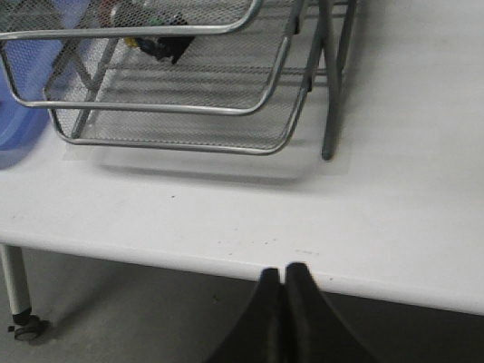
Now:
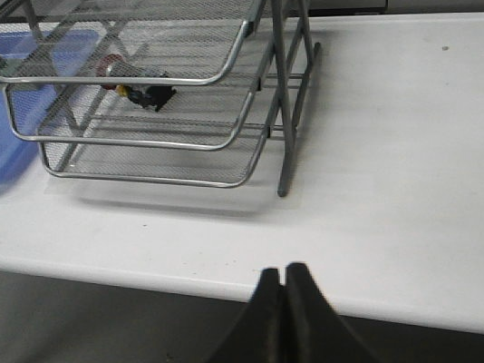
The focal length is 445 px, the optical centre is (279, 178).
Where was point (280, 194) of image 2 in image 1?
[325, 157]
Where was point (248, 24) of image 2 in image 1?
out of view
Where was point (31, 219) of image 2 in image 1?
[51, 190]
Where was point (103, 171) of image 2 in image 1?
[124, 132]
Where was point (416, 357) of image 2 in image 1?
hidden
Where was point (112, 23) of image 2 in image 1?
out of view
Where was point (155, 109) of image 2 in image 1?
[171, 60]
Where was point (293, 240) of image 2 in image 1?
[343, 213]
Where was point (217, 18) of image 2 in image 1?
out of view
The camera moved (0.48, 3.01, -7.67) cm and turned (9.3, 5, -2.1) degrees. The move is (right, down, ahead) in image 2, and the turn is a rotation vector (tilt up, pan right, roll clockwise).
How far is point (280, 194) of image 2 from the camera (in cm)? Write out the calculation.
In image 1: (325, 157)
Lens distortion: small
Without the rotation = (325, 157) rotated by (-9.3, -5, 2.1) degrees = (285, 230)
Parallax in y = 230 - 194 = 36 px
Pixels from centre = 230 - 178 = 52 px
Depth = (focal length × move down - pixels from centre × move ahead) / parallax = (445 × 3.01 - 52 × (-7.67)) / 36 = (1339.45 - (-398.84)) / 36 = 1738.29 / 36 = 48.3 cm
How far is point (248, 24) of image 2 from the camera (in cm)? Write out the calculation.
In image 1: out of view, so can't triangulate
Estimated depth ≈ 36.7 cm
